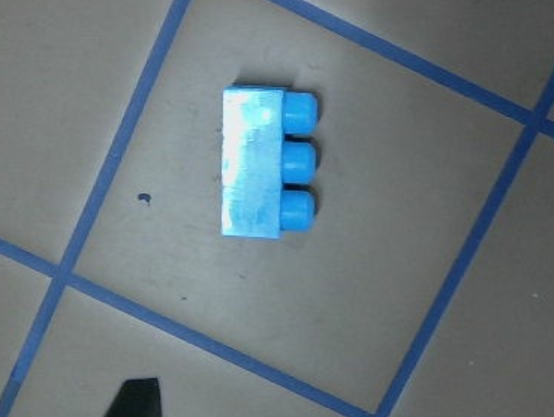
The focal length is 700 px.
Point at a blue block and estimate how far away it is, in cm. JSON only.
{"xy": [262, 159], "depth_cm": 42.9}
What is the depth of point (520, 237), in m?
0.467
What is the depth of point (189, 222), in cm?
46.9
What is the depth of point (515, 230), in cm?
46.7
